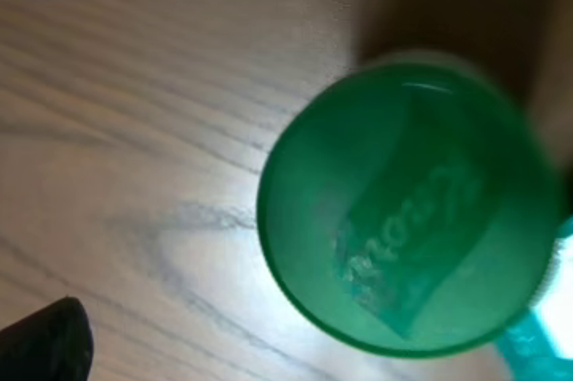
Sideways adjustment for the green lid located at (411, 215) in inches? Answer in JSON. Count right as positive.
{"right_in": 0.6}
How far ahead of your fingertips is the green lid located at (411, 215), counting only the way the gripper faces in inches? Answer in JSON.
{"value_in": 0.9}
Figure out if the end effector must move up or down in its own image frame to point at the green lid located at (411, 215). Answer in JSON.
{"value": "up"}
